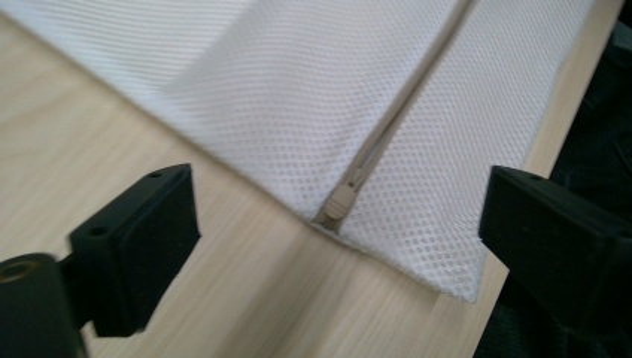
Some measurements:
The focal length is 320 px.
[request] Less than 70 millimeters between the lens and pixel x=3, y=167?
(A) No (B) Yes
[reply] A
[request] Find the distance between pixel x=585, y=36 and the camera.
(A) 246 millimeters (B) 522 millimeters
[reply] A
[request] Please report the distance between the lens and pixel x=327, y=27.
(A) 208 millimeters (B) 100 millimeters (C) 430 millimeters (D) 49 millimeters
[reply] A
